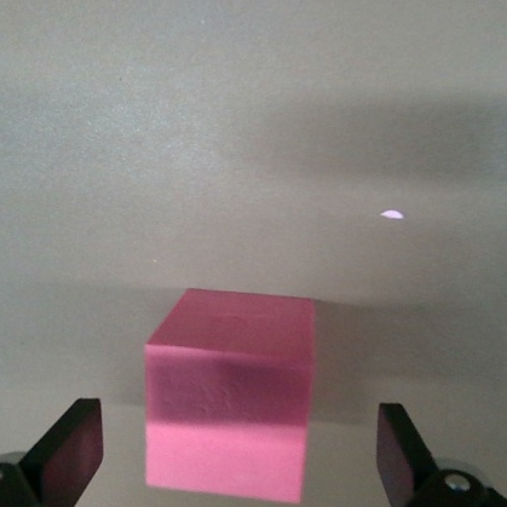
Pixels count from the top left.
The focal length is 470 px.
<question>How far across, left or right, is the deep pink block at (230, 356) from the jaws? (Unit: cm)</question>
<answer>0.3 left</answer>
<question>depth of the deep pink block
(Unit: cm) Leave out the unit.</question>
<answer>16.4</answer>
<question>image from the wrist: is it up or down to get on the deep pink block</question>
<answer>up</answer>
